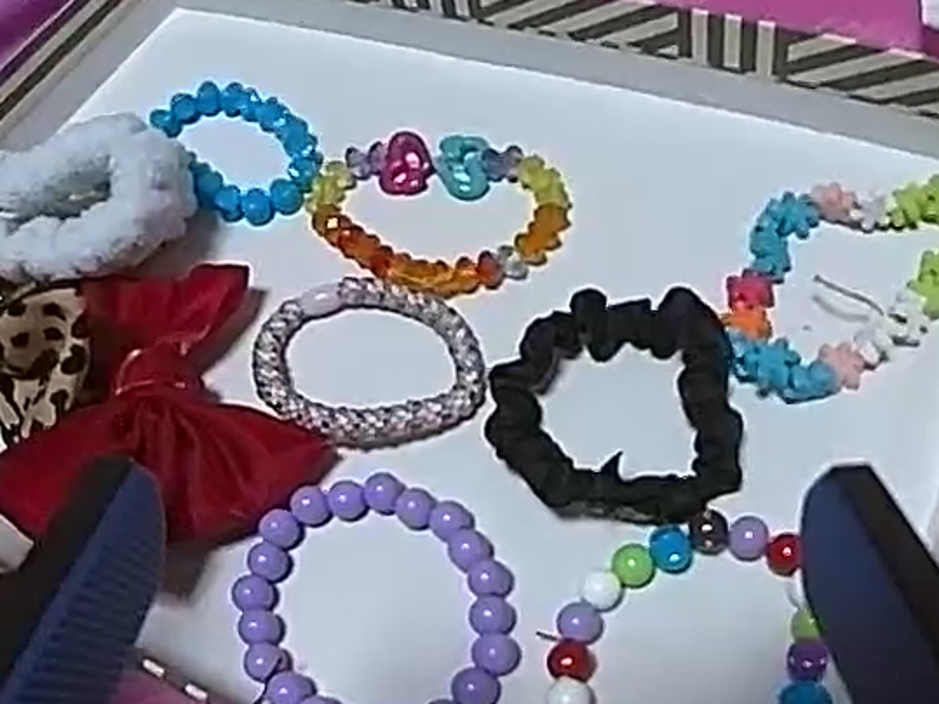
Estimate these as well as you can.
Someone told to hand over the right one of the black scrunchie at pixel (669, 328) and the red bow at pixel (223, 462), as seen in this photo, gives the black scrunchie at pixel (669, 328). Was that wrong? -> no
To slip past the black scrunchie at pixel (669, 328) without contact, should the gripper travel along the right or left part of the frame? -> left
